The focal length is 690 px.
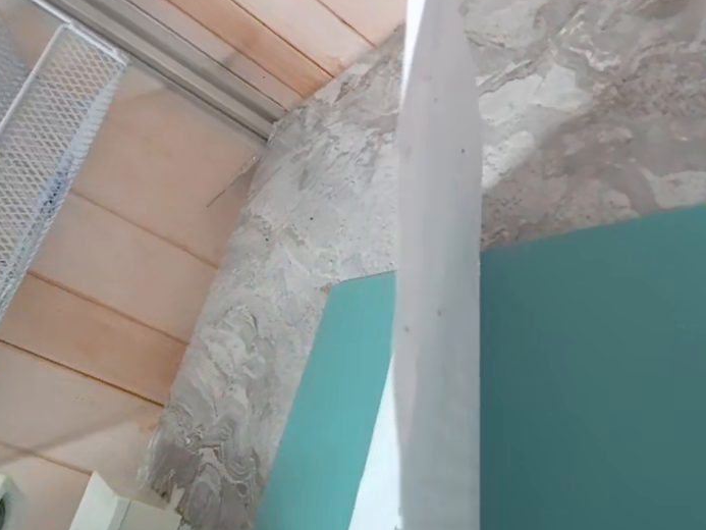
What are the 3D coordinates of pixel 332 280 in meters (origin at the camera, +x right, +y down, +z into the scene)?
(-0.011, 0.008, 0.375)

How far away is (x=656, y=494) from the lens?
0.16m

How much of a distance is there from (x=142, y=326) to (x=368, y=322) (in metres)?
0.35

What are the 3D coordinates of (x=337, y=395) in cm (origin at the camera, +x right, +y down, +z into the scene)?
(-0.6, 5.6, 31.6)

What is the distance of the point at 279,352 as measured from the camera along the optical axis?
0.40m

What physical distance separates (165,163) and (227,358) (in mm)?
244

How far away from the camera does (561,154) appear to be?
25.1cm

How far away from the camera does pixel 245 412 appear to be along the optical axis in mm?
401

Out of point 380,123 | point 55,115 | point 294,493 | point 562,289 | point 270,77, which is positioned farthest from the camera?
point 270,77

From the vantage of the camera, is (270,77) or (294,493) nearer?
(294,493)

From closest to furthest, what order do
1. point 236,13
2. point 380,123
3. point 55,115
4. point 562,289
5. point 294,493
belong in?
point 562,289, point 294,493, point 380,123, point 55,115, point 236,13

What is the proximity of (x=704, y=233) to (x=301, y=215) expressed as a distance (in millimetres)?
313

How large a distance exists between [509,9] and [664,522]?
0.814 ft

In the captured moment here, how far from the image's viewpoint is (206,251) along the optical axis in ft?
2.13

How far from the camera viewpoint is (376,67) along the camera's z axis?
1.504 ft

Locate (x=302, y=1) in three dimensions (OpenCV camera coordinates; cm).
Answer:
(-3.8, -19.0, 52.9)

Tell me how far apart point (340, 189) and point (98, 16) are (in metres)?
0.32

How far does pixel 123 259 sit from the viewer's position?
614 mm

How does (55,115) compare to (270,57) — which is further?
(270,57)

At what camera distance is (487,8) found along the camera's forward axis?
13.97 inches

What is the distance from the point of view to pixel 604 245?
0.21 metres

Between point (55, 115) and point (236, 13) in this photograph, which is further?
point (236, 13)

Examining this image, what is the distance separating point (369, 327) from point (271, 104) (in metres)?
0.40
